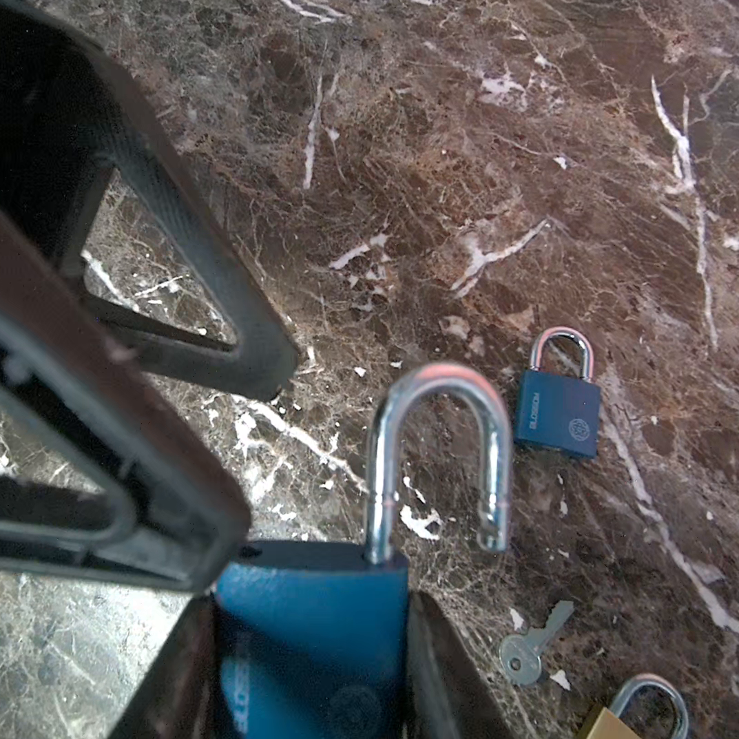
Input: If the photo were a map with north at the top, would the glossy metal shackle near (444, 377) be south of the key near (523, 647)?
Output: no
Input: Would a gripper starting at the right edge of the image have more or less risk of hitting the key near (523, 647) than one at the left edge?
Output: more
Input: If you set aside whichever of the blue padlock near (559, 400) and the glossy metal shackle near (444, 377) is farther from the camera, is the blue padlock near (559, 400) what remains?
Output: no
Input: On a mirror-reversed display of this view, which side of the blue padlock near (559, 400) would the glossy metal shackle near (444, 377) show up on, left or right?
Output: right
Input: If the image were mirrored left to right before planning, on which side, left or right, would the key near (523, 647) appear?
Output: left
